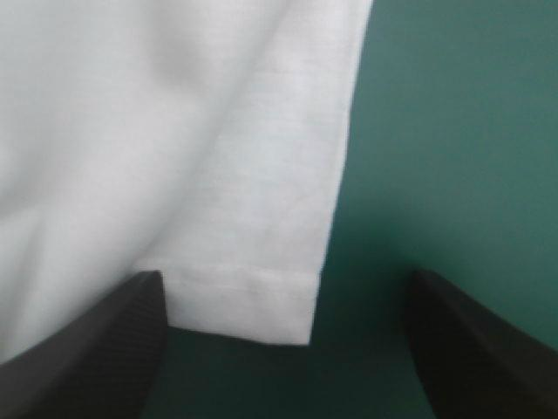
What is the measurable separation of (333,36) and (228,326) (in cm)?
9.0

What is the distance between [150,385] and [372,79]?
10.2cm

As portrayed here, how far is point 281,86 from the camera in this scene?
0.402 feet

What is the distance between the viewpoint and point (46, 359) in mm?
77

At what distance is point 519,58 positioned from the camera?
4.90 inches

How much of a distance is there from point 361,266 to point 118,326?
2.75 inches

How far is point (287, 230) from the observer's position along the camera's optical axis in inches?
4.98

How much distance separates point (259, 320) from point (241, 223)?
3.0 centimetres

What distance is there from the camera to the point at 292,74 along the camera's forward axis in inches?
4.81

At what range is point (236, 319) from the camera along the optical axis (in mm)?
129

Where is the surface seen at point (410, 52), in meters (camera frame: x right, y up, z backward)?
(0.038, 0.039, -0.124)

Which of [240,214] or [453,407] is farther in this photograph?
[240,214]

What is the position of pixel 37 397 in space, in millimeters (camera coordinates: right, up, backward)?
(-36, -31, -64)

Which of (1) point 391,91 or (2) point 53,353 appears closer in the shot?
(2) point 53,353

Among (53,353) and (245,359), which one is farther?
(245,359)

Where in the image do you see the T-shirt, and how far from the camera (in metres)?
[243, 305], 0.128 metres

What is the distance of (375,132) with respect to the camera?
0.126 meters

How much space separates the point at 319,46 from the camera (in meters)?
0.122
